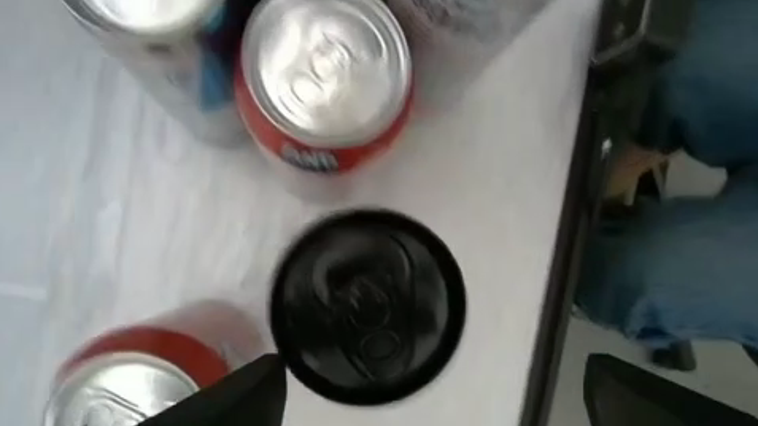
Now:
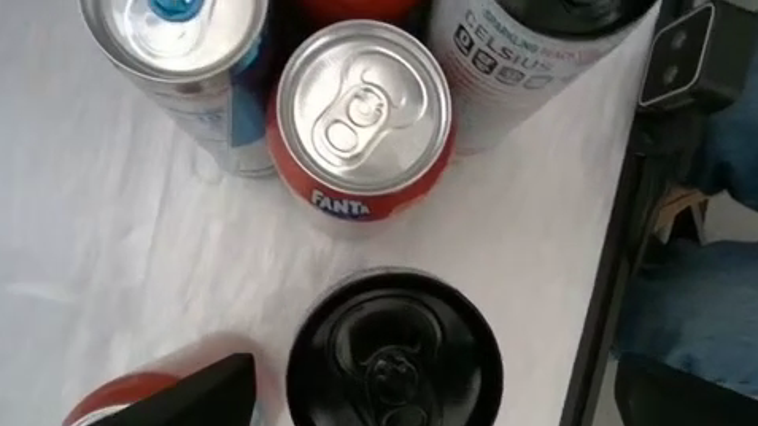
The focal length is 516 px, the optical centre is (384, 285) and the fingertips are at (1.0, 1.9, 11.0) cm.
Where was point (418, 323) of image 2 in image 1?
[388, 254]
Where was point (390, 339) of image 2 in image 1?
[362, 269]
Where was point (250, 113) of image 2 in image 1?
[217, 76]
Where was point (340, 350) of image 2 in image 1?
[316, 282]
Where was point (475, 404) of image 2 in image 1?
[445, 326]
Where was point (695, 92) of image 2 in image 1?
[641, 45]
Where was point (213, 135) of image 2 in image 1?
[182, 98]
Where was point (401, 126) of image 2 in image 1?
[363, 78]
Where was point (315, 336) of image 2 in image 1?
[291, 271]
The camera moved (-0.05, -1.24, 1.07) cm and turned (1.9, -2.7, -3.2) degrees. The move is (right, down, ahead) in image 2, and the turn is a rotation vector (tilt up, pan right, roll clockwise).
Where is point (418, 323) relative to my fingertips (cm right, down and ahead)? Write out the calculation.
Same point in image 1: (388, 254)
Lens distortion: small
Corrected for the turn = (388, 254) rotated by (-1.9, 2.7, 3.2) degrees = (414, 272)
Shift in y = 272 - 323 = -51 px
Pixels from centre = 272 - 285 = -13 px
Depth = (focal length * move down - pixels from centre * move ahead) / shift = (516 * (-1.24) - (-13) * 1.07) / (-51) = (-639.84 - (-13.91)) / (-51) = -625.93 / (-51) = 12.3 cm
Right of the camera = (x - centre x) * depth / focal length = (418 - 384) * 12.3 / 516 = 0.8 cm
Down from the camera = (y - centre y) * depth / focal length = (323 - 285) * 12.3 / 516 = 0.9 cm
Offset = (right, down, depth) - fingertips = (0.8, 0.9, 12.3) - (1.0, 1.9, 11.0) = (-0.2, -1.0, 1.3) cm
Between the fingers? no
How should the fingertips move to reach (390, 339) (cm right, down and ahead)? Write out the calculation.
Same point in image 1: (362, 269)
Lens distortion: small
Corrected for the turn = (362, 269) rotated by (-1.9, 2.7, 3.2) degrees = (387, 286)
Shift in y = 286 - 339 = -53 px
Pixels from centre = 286 - 285 = 1 px
Depth = (focal length * move down - pixels from centre * move ahead) / shift = (516 * (-1.24) - 1 * 1.07) / (-53) = (-639.84 - 1.07) / (-53) = -640.91 / (-53) = 12.1 cm
Right of the camera = (x - centre x) * depth / focal length = (390 - 384) * 12.1 / 516 = 0.1 cm
Down from the camera = (y - centre y) * depth / focal length = (339 - 285) * 12.1 / 516 = 1.3 cm
Offset = (right, down, depth) - fingertips = (0.1, 1.3, 12.1) - (1.0, 1.9, 11.0) = (-0.9, -0.6, 1.1) cm
Between the fingers? maybe
